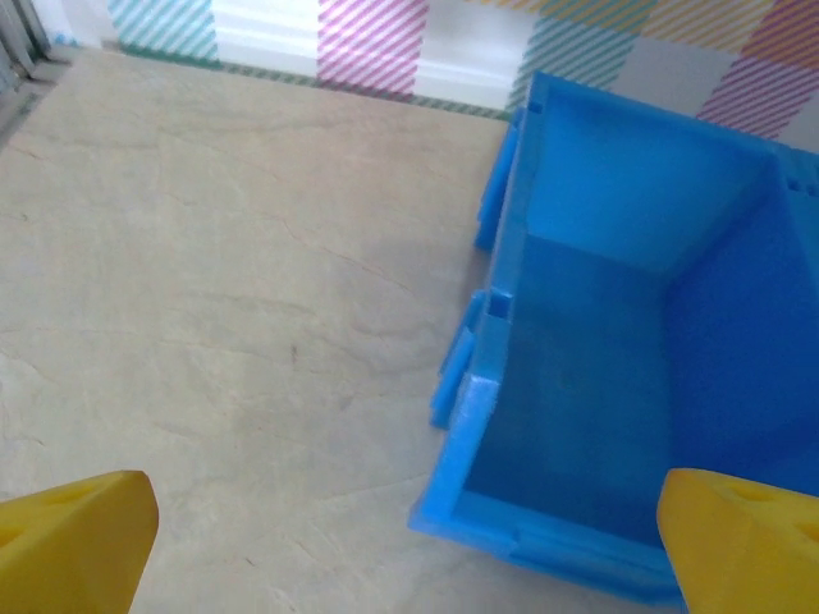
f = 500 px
L/R offset from the jaws to the blue bin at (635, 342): 15.1 centimetres right
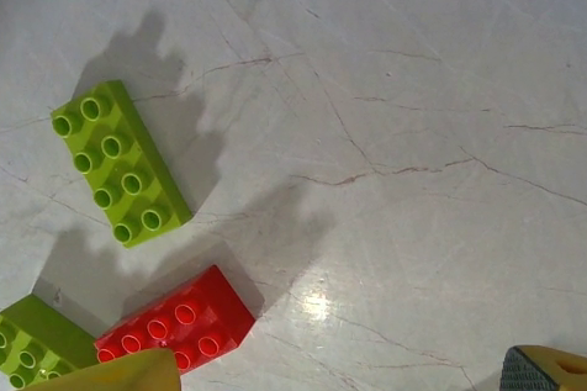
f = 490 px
L/R offset from the jaws to the lime-green lego at (99, 125): 9.4 centimetres left
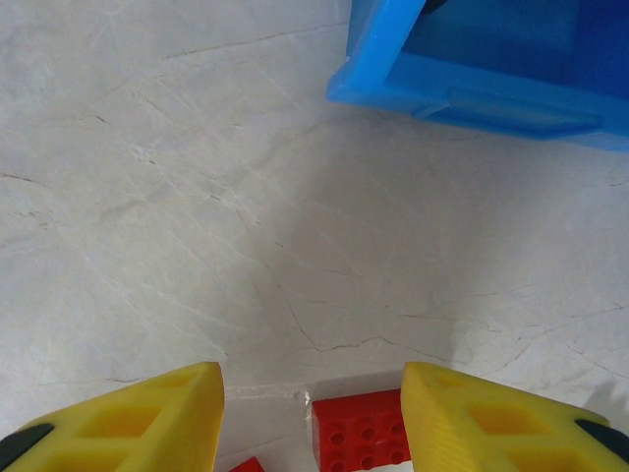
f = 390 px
L/R offset from the jaws to the blue bin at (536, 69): 12.4 centimetres right
